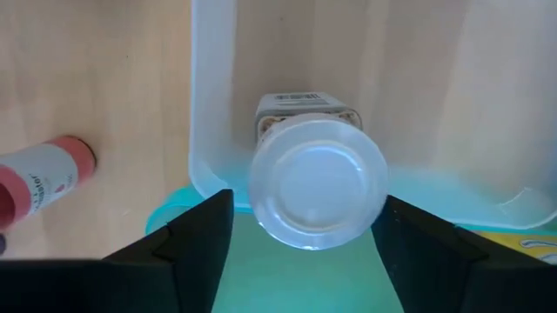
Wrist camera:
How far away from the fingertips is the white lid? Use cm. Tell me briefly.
approx 2.5 cm

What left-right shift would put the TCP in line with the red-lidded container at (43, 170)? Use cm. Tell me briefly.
Should be 14.0 cm to the left.

